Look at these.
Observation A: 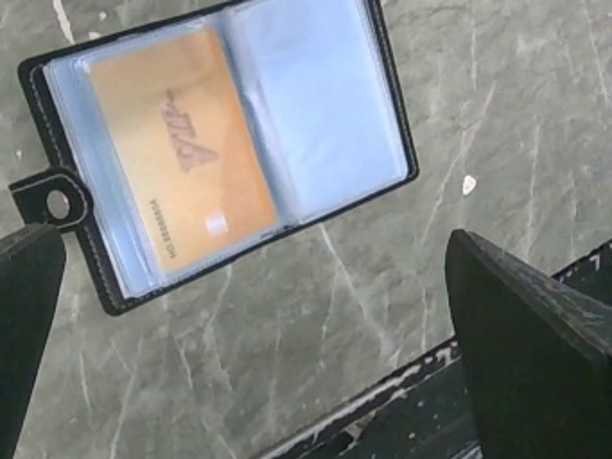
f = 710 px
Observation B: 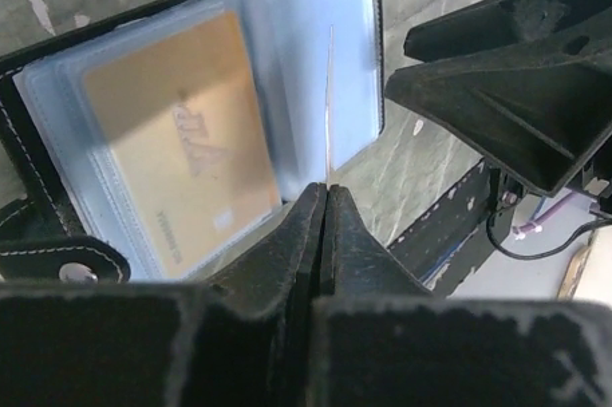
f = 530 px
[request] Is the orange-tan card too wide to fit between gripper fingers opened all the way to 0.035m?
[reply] Yes.
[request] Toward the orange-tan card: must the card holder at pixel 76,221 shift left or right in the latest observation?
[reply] right
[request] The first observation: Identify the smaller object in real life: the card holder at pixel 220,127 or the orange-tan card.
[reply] orange-tan card
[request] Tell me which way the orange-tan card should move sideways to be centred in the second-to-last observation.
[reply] right
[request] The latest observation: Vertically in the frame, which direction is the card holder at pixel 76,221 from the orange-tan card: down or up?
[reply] down
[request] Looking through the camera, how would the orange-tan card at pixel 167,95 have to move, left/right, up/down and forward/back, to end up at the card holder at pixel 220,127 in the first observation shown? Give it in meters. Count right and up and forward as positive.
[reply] (0.019, -0.012, 0.011)
